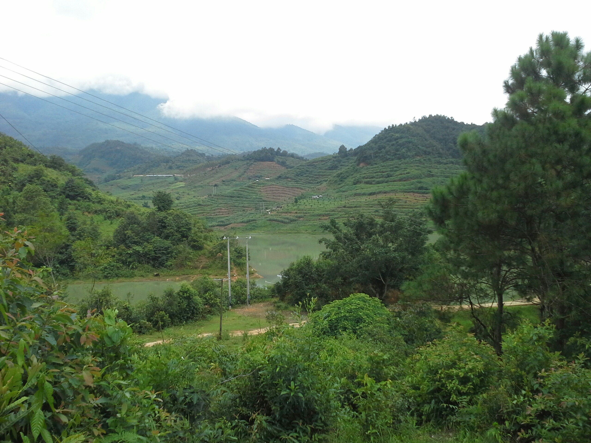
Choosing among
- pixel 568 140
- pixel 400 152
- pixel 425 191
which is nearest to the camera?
pixel 568 140

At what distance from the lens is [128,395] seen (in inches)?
55.8

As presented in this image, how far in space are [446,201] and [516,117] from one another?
5.87 feet

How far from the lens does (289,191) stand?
52531mm

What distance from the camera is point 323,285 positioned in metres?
16.2

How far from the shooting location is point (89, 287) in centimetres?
1973

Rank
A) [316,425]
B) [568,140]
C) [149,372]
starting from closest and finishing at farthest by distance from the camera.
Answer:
1. [149,372]
2. [316,425]
3. [568,140]

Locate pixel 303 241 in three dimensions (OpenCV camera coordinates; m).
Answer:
(0.67, 1.67, 31.00)

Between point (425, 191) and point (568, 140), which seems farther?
point (425, 191)

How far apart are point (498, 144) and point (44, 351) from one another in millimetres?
6560

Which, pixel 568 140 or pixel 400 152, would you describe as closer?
pixel 568 140

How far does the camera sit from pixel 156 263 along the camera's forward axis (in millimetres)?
23828

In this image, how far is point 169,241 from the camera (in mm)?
24344

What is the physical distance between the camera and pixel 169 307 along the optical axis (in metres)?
15.0

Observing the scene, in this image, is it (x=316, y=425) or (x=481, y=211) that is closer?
(x=316, y=425)

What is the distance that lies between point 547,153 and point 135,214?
78.7 feet

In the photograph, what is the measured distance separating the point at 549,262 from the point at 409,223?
8557mm

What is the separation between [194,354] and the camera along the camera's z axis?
3277mm

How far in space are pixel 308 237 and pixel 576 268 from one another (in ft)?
87.8

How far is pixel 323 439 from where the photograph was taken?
8.11 feet

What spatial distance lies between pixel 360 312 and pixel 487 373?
5.33 m

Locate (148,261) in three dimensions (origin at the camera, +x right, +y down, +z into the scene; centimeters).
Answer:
(-944, 260, 2377)

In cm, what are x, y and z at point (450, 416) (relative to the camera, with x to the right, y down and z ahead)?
(125, 156, 297)
